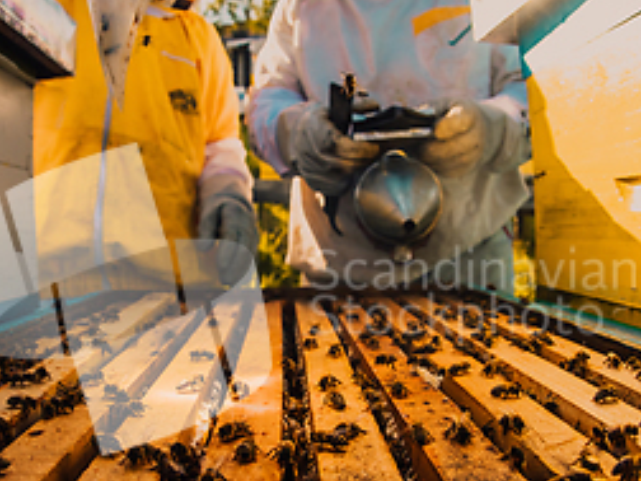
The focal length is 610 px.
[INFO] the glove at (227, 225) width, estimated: 11.1 centimeters.
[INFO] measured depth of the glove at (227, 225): 116.0 centimeters.
